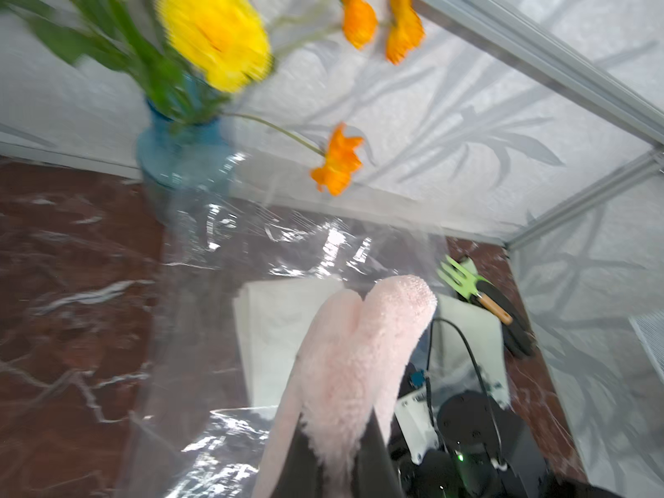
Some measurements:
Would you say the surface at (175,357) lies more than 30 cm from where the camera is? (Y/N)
Y

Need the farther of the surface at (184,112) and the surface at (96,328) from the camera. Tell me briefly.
The surface at (96,328), I'd say.

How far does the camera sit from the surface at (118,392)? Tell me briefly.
The depth is 34.7 cm.

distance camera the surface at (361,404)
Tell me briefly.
It's 7.6 cm away.

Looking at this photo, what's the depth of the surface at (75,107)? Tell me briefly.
Estimated at 39.8 cm.

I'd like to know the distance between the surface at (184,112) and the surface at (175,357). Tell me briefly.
About 29.3 cm, straight-line.

